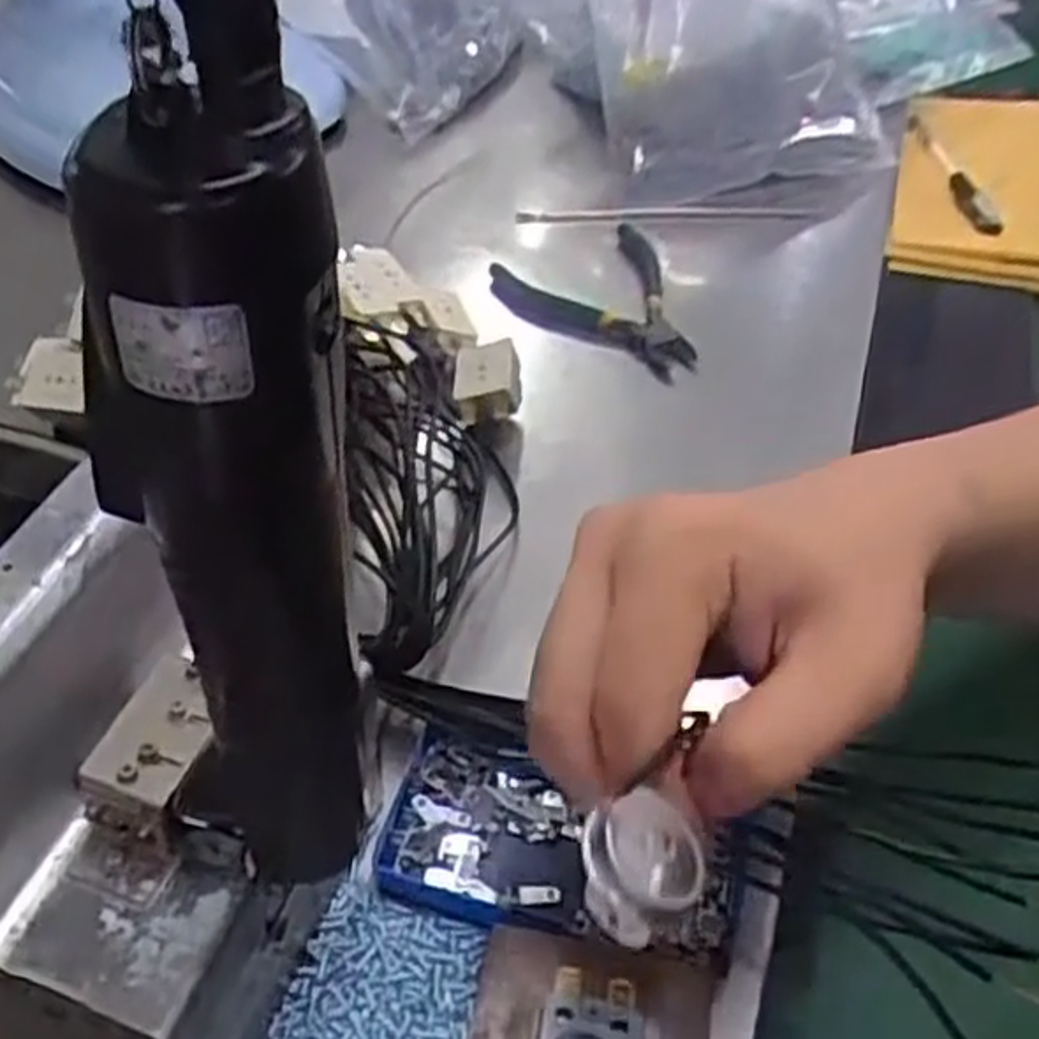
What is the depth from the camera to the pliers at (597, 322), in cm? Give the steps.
Opposite edges: (494, 295), (655, 247)
Actual span across the view ~ 8.6 cm
Span in the image = sqrt((655 - 494)**2 + (295 - 247)**2) = 168 px
Focal length ~ 1130 px
Depth = focal length * actual span / span in the image = 1130 * 8.6 / 168 = 57.8 cm
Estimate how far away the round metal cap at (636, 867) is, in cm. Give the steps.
Opposite edges: (642, 784), (641, 948)
Actual span across the view ~ 3.3 cm
Span in the image = sqrt((642 - 641)**2 + (948 - 784)**2) = 164 px
Depth = focal length * actual span / span in the image = 1130 * 3.3 / 164 = 22.7 cm
